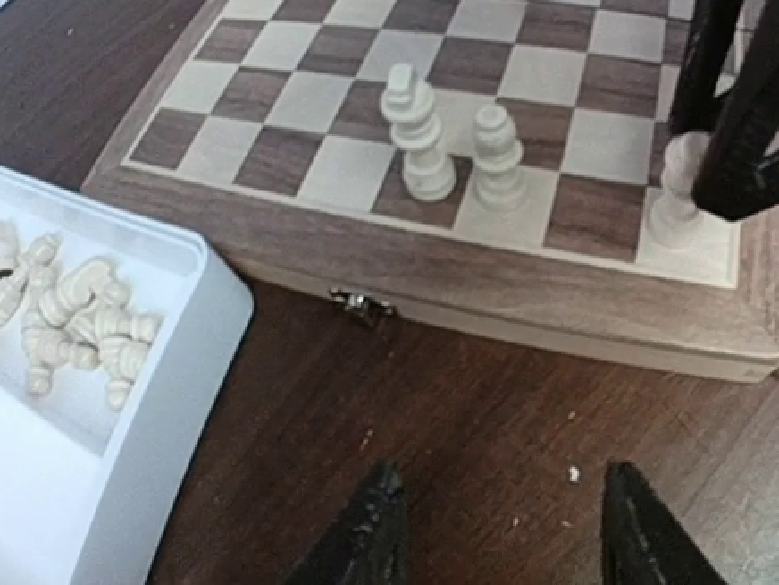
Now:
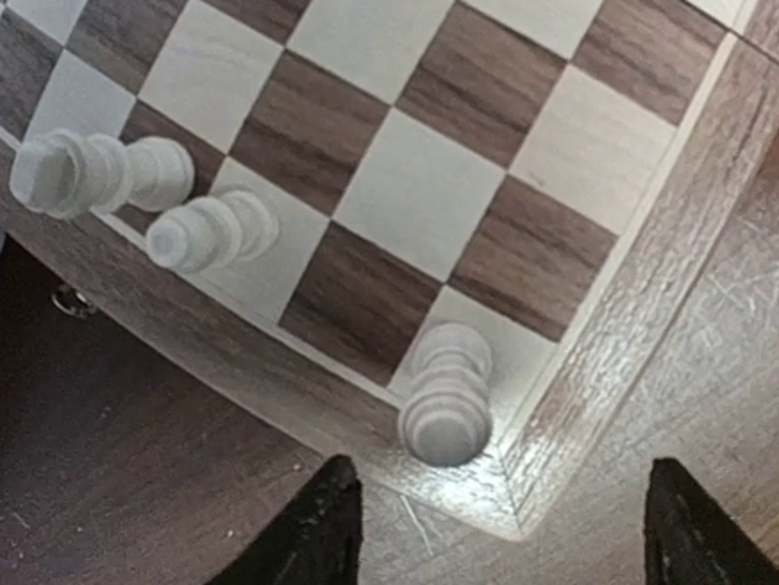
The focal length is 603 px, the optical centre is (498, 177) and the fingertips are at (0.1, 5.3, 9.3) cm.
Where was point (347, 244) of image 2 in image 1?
[576, 183]
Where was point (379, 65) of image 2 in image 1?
[558, 90]
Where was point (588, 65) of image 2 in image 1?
[672, 62]
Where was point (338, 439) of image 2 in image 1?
[614, 315]
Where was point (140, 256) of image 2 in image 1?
[419, 237]
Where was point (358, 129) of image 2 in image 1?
[558, 123]
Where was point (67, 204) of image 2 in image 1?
[413, 113]
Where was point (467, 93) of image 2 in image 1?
[615, 91]
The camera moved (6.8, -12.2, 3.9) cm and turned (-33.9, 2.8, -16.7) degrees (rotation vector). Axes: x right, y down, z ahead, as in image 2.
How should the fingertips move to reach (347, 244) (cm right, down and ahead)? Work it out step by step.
In image 1: (576, 183)
Lens distortion: small
Without the rotation = (576, 183) rotated by (33.9, -2.8, 16.7) degrees = (610, -188)
Disparity in y = -188 - 244 = -432 px
Pixels from centre = -188 - 177 = -365 px
Depth = (focal length * move down - pixels from centre * move ahead) / disparity = (603 * (-12.2) - (-365) * 3.9) / (-432) = (-7356.6 - (-1423.5)) / (-432) = -5933.1 / (-432) = 13.7 cm
Right of the camera = (x - centre x) * depth / focal length = (347 - 498) * 13.7 / 603 = -3.4 cm
Down from the camera = (y - centre y) * depth / focal length = (244 - 177) * 13.7 / 603 = 1.5 cm
Offset = (right, down, depth) - fingertips = (-3.4, 1.5, 13.7) - (0.1, 5.3, 9.3) = (-3.5, -3.8, 4.4) cm
Between the fingers? no
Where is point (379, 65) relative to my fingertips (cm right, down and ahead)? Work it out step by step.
In image 1: (558, 90)
Lens distortion: small
Without the rotation = (558, 90) rotated by (33.9, -2.8, 16.7) degrees = (635, -332)
Disparity in y = -332 - 65 = -397 px
Pixels from centre = -332 - 177 = -509 px
Depth = (focal length * move down - pixels from centre * move ahead) / disparity = (603 * (-12.2) - (-509) * 3.9) / (-397) = (-7356.6 - (-1985.1)) / (-397) = -5371.5 / (-397) = 13.5 cm
Right of the camera = (x - centre x) * depth / focal length = (379 - 498) * 13.5 / 603 = -2.7 cm
Down from the camera = (y - centre y) * depth / focal length = (65 - 177) * 13.5 / 603 = -2.5 cm
Offset = (right, down, depth) - fingertips = (-2.7, -2.5, 13.5) - (0.1, 5.3, 9.3) = (-2.8, -7.8, 4.2) cm
Between the fingers? no
